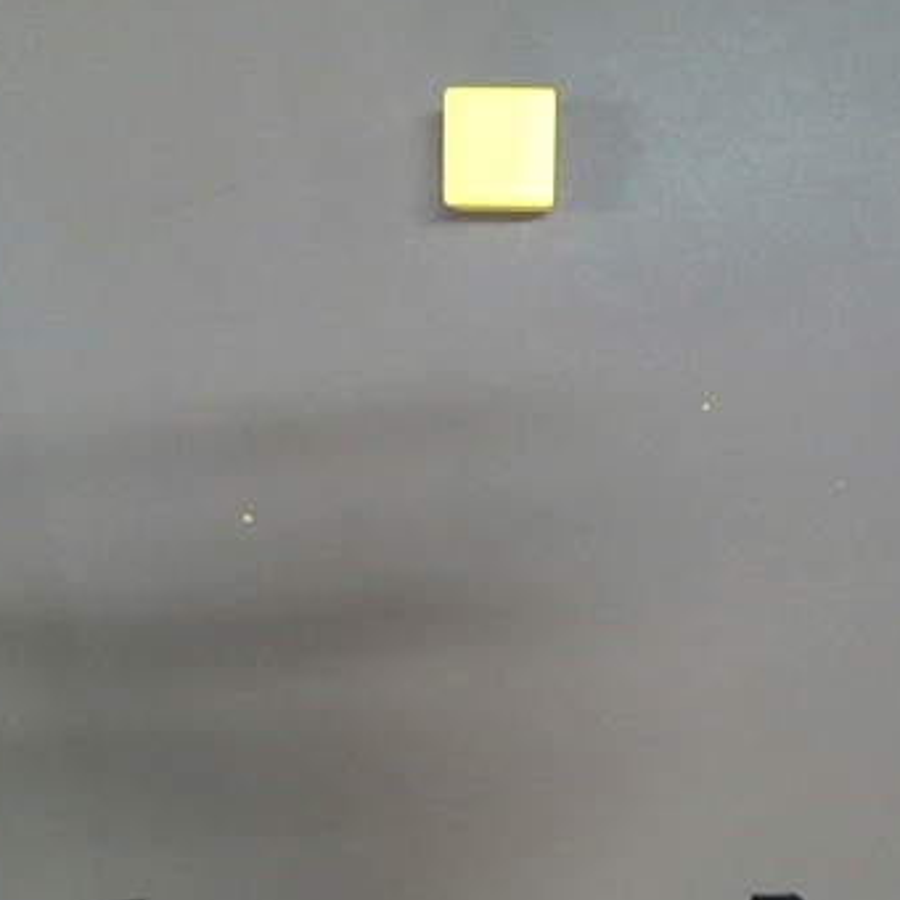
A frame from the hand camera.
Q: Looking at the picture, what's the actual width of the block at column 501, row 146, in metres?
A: approximately 0.051 metres
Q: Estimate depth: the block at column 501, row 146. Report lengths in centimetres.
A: approximately 45.0 centimetres
